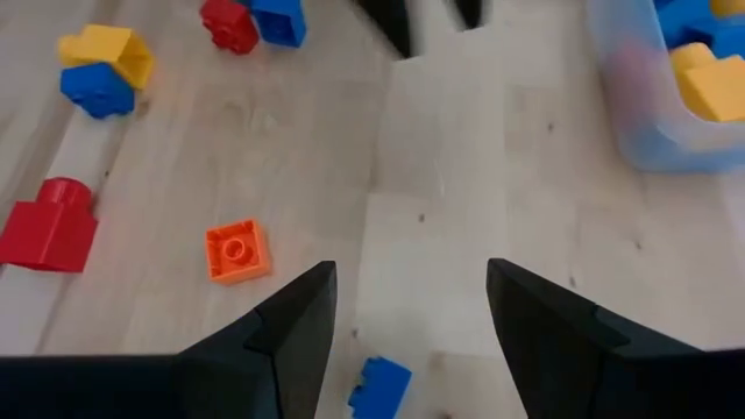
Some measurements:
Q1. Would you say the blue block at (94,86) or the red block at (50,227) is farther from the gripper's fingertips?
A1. The blue block.

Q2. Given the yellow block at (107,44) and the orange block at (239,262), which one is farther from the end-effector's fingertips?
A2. The yellow block.

